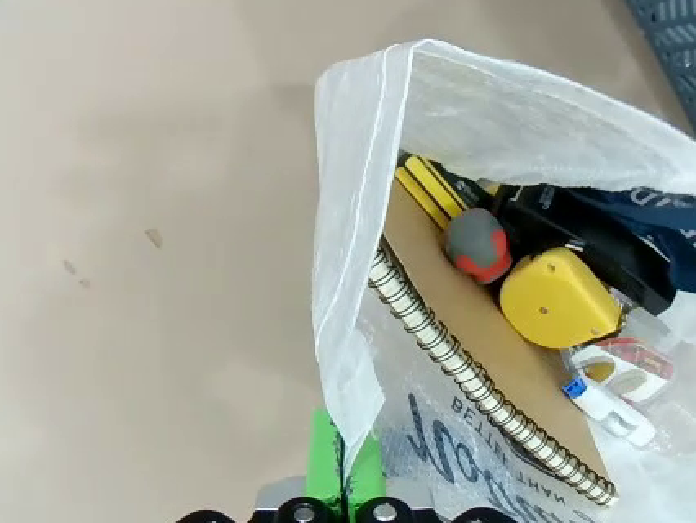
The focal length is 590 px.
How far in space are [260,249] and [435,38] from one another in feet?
0.538

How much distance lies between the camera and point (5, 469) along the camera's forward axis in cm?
36.7

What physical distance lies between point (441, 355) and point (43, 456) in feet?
1.029

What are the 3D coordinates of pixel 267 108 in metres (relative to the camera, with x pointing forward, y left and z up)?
(0.335, 0.047, 0.089)

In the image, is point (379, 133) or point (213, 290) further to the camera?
point (213, 290)

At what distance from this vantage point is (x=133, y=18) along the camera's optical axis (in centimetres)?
31.4

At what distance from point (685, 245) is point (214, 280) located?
268 mm

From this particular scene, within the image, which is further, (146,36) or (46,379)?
(46,379)

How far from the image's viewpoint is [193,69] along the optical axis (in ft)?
1.068

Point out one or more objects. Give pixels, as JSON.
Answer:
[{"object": "brown spiral notebook", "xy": [489, 365]}]

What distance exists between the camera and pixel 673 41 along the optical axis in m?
0.312

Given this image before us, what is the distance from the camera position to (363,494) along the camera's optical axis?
0.370 feet

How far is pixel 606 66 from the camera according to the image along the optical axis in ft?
1.136

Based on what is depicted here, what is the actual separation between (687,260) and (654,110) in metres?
0.134

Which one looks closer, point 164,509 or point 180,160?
point 180,160

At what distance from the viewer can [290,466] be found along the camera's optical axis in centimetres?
38.7

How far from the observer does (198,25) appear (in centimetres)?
32.0

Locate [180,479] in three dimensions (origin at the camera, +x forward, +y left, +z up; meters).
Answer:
(0.381, 0.117, -0.150)
